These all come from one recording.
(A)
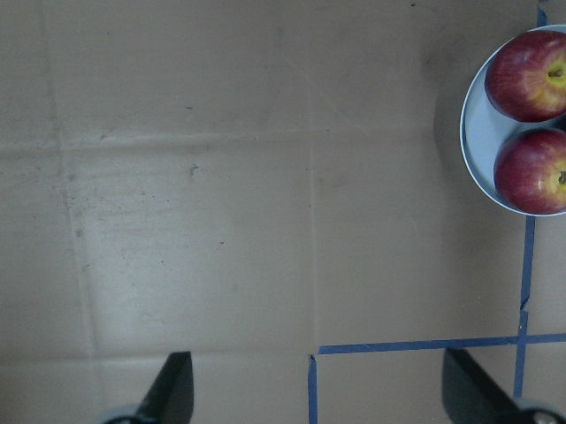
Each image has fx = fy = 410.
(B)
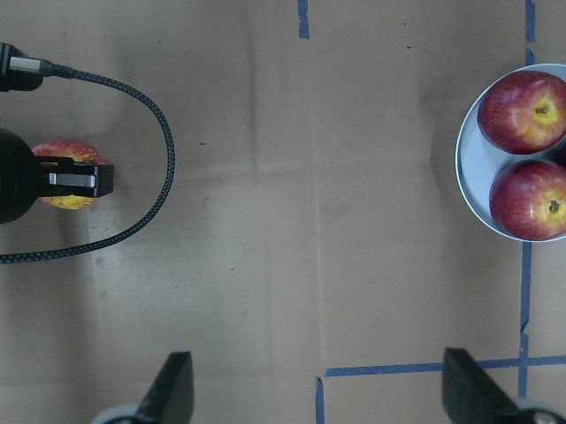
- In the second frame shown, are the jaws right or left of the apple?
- left
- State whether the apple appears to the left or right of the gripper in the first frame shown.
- right
